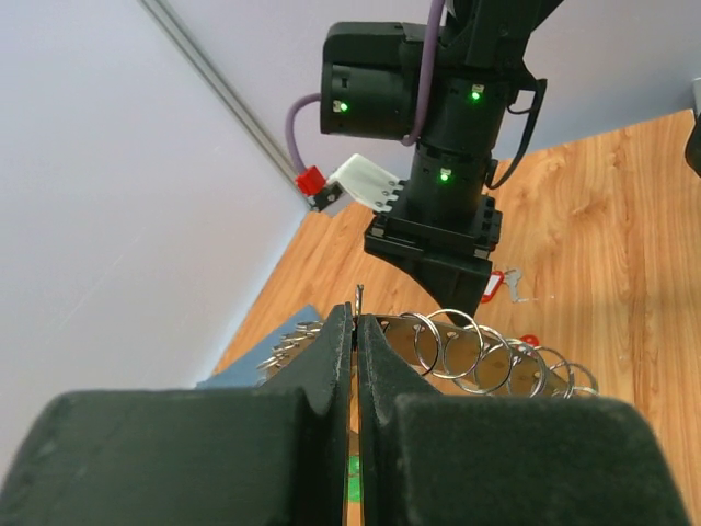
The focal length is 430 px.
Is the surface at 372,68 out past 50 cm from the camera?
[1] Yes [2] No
[2] No
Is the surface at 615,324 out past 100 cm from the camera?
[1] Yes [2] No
[2] No
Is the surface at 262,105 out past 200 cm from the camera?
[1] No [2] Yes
[1] No
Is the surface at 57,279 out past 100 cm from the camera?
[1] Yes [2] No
[2] No
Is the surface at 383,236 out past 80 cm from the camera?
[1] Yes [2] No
[2] No
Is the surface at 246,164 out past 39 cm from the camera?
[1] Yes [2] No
[1] Yes
